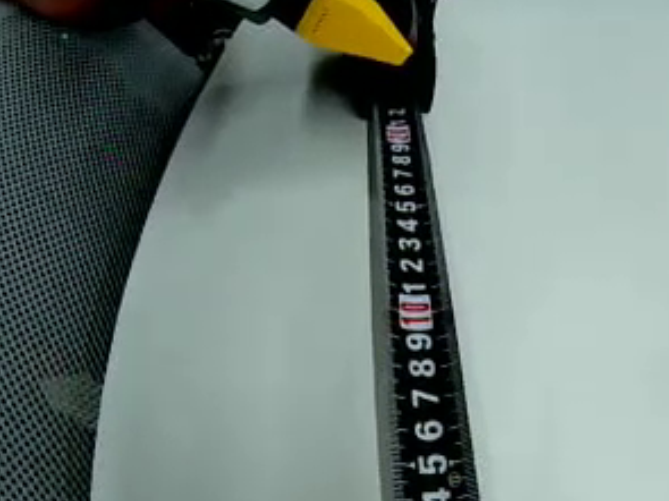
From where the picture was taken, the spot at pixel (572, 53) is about 26.1 cm away.
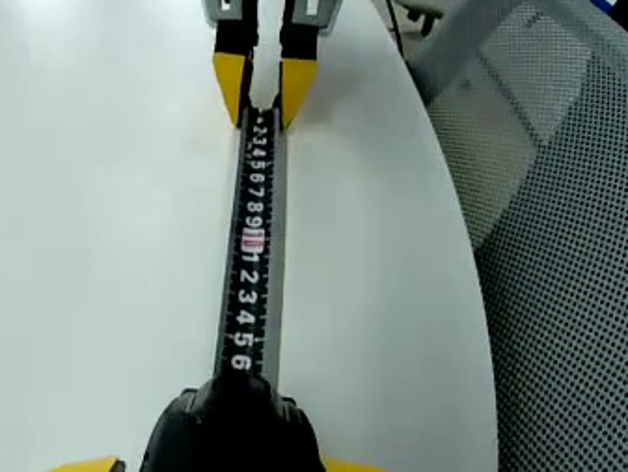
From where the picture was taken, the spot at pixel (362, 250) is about 21.7 cm away.
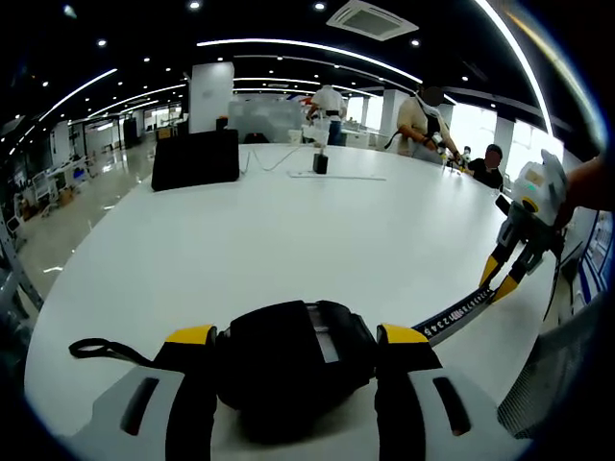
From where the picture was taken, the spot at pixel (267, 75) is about 455.8 cm away.
